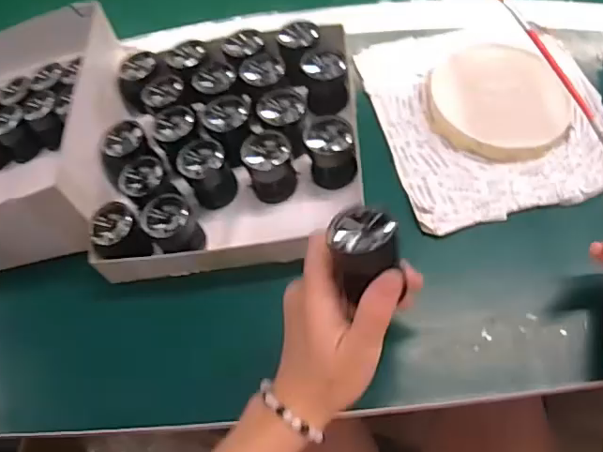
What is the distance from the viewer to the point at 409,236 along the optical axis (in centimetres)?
41.5

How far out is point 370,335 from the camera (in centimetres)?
29.5

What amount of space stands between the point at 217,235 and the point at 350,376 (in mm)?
179

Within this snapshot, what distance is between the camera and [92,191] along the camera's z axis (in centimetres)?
42.5

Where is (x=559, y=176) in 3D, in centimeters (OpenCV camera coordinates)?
(20.1, -4.5, 42.4)

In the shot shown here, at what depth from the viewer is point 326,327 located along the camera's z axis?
0.302m

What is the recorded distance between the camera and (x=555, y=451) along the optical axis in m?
0.507

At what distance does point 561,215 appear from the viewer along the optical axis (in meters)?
0.414

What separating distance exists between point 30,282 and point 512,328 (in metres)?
0.409

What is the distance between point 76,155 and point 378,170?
231 mm

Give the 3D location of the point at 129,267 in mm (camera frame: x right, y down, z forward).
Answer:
(-130, 28, 421)

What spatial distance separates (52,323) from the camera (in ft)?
1.650

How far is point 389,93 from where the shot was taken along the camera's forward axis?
0.483m

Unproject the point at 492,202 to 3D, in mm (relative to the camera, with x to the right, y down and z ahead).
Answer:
(143, -20, 420)

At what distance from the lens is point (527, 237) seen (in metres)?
0.408
